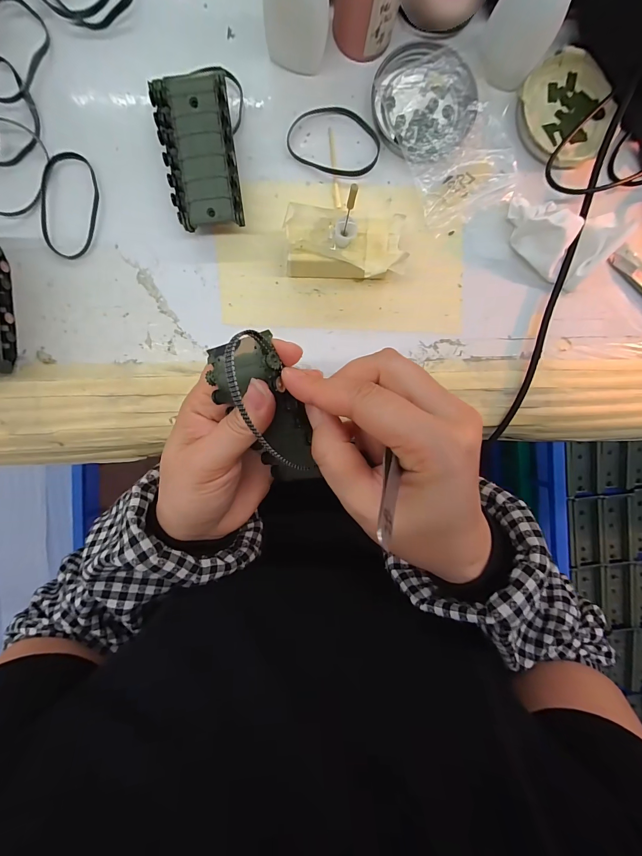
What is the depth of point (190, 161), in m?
0.223
